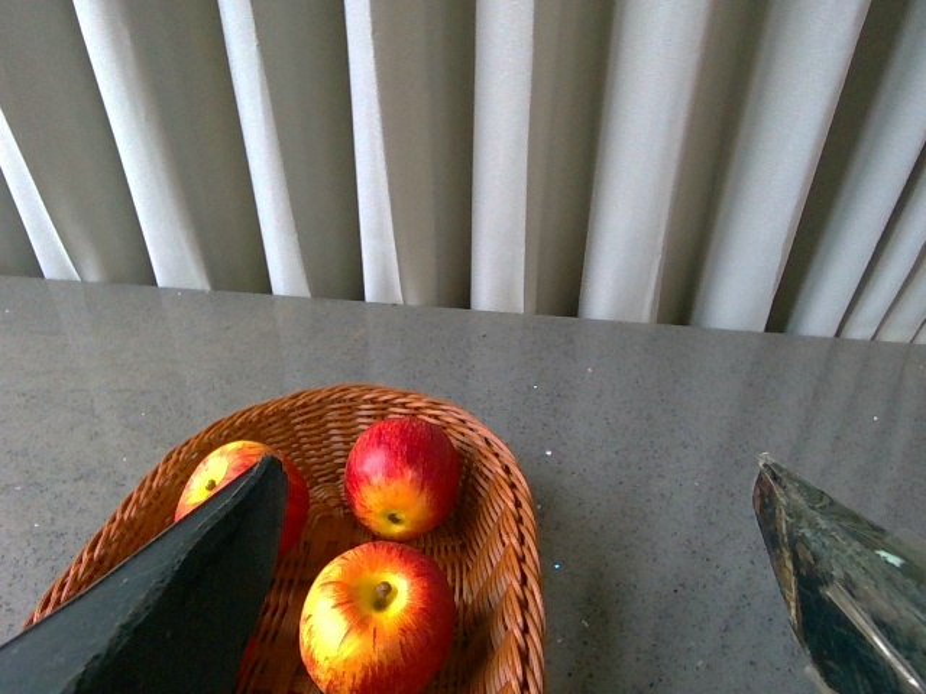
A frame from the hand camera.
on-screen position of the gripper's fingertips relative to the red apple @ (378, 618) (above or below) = above
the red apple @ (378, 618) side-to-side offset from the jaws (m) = left 0.045
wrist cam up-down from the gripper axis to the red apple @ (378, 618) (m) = down 0.156
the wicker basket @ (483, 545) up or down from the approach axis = down
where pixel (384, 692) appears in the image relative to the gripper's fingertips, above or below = below
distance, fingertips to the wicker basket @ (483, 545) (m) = 0.256
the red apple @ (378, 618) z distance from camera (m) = 0.251
